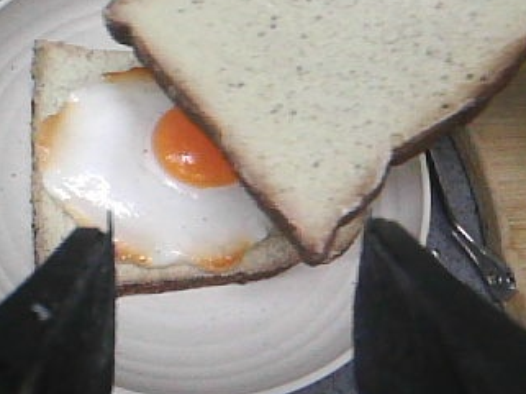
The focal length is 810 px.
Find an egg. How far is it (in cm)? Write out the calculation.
Pixel: (123, 156)
Endpoints: (68, 97), (222, 269)
Span in pixels = sqrt((222 - 68)^2 + (269 - 97)^2) = 231 px
Actual span ≈ 8.9 cm
Depth = focal length * actual span / span in pixels = 810 * 8.9 / 231 = 31.2 cm
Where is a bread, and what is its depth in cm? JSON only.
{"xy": [341, 23], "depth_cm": 26.6}
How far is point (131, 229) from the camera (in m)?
0.291
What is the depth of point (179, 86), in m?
0.258
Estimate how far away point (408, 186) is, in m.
0.333
